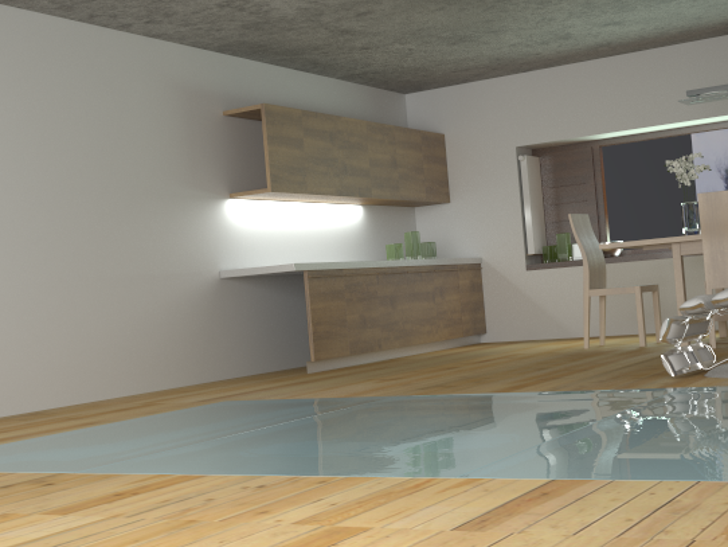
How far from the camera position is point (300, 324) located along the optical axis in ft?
31.6

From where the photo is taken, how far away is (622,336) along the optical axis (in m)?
10.4

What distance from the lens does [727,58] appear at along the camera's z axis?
1018 cm

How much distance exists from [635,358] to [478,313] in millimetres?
3627

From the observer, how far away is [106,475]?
12.9 feet

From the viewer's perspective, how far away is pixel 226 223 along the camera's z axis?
886cm

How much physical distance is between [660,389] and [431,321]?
4900mm

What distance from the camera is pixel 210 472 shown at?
380cm

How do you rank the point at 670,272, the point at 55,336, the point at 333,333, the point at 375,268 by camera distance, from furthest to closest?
the point at 670,272
the point at 375,268
the point at 333,333
the point at 55,336

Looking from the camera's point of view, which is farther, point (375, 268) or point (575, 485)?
point (375, 268)

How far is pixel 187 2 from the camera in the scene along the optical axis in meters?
7.40

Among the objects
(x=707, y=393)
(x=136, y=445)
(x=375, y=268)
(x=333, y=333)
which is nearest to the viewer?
(x=136, y=445)

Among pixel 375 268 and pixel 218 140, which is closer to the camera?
pixel 218 140

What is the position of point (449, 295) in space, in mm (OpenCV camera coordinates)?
(752, 191, 10644)

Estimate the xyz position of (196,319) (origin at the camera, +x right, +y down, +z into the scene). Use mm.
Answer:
(-1196, 326, 8449)

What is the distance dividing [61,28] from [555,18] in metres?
3.63

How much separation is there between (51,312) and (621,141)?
19.4 ft

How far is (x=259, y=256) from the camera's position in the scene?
9.21 metres

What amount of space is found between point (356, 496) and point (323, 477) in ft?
1.27

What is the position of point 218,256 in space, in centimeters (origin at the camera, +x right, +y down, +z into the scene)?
(-108, -13, 874)

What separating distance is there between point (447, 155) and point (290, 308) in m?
2.73

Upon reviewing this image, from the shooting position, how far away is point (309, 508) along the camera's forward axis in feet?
9.85

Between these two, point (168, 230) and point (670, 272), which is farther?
point (670, 272)
